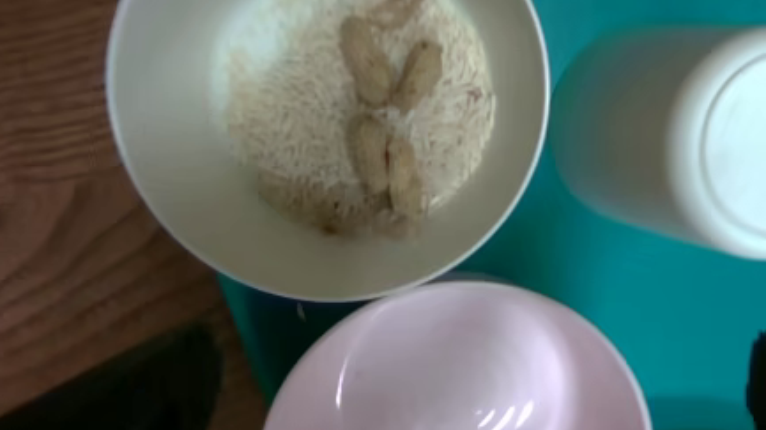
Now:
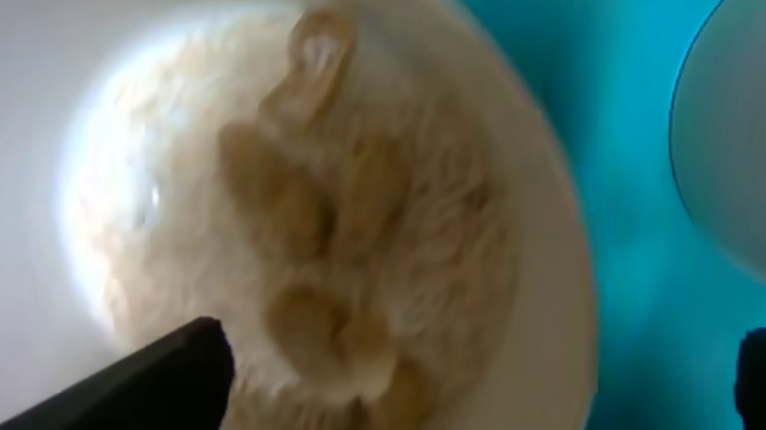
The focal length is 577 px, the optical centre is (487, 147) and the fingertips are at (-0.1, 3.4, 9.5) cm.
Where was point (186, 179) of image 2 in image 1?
[307, 46]
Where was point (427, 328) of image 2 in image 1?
[434, 159]
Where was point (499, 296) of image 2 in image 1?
[482, 148]
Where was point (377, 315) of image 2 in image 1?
[407, 149]
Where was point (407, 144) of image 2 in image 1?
[446, 53]
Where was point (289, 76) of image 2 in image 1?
[386, 1]
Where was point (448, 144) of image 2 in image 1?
[467, 60]
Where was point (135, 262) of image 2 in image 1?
[255, 92]
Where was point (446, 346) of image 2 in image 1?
[442, 172]
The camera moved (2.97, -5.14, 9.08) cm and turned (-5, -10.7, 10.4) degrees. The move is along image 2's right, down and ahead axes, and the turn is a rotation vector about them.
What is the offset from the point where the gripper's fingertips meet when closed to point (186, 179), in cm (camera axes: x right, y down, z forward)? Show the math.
Match in image 1: (307, 46)
Lens distortion: small
With the camera's turn undone = (307, 46) rotated by (5, 10.7, -10.4) degrees = (398, 23)
Shift in x = 398 - 186 = 212 px
Pixels from centre = 398 - 487 = -89 px
Depth = (focal length · move right - pixels from centre · move ahead) / shift = (577 · 2.97 - (-89) · 9.08) / 212 = (1713.69 - (-808.12)) / 212 = 2521.81 / 212 = 11.9 cm
Right of the camera = (x - centre x) · depth / focal length = (186 - 487) · 11.9 / 577 = -6.2 cm
Down from the camera = (y - centre y) · depth / focal length = (179 - 147) · 11.9 / 577 = 0.7 cm
Offset = (right, down, depth) - fingertips = (-6.2, 0.7, 11.9) - (-0.1, 3.4, 9.5) = (-6.1, -2.7, 2.4) cm
Between the fingers? no
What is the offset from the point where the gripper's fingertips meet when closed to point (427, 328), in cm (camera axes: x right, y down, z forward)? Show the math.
Match in image 1: (434, 159)
Lens distortion: small
With the camera's turn undone = (434, 159) rotated by (5, 10.7, -10.4) degrees = (540, 108)
Shift in y = 108 - 328 = -220 px
Pixels from centre = 108 - 147 = -39 px
Depth = (focal length · move down - pixels from centre · move ahead) / shift = (577 · (-5.14) - (-39) · 9.08) / (-220) = (-2965.78 - (-354.12)) / (-220) = -2611.66 / (-220) = 11.9 cm
Right of the camera = (x - centre x) · depth / focal length = (427 - 487) · 11.9 / 577 = -1.2 cm
Down from the camera = (y - centre y) · depth / focal length = (328 - 147) · 11.9 / 577 = 3.7 cm
Offset = (right, down, depth) - fingertips = (-1.2, 3.7, 11.9) - (-0.1, 3.4, 9.5) = (-1.1, 0.3, 2.4) cm
Between the fingers? no
